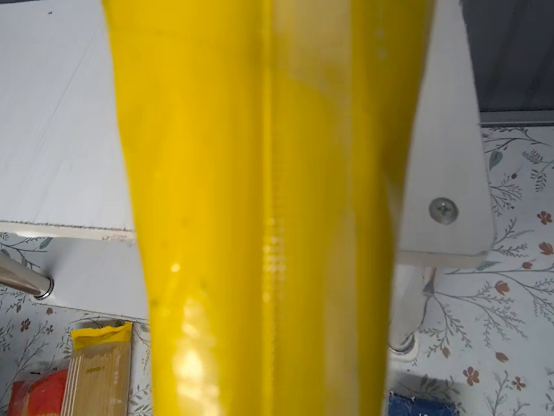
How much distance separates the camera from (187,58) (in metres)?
0.05

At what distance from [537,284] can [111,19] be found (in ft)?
1.79

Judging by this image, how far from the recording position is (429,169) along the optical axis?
186 mm

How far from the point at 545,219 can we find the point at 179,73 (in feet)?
1.88

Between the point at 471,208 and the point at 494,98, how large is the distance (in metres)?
0.49

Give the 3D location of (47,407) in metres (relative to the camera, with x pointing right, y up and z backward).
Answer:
(-0.289, -0.231, -0.506)

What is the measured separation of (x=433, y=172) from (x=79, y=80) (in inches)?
9.51

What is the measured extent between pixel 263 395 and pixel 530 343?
49.9 centimetres

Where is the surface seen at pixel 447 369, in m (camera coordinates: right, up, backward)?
(0.191, -0.167, -0.459)

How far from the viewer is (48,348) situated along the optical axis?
22.32 inches

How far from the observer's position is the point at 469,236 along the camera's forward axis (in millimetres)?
169

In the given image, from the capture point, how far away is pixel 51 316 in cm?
58.8

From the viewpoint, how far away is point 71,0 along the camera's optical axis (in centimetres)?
31.4

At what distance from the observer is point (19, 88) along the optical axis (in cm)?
27.6

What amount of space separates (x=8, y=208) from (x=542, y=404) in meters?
0.52

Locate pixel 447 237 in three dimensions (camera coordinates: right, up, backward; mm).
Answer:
(73, -11, -171)

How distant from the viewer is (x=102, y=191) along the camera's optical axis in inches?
8.62

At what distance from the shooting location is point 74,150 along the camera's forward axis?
0.778 ft
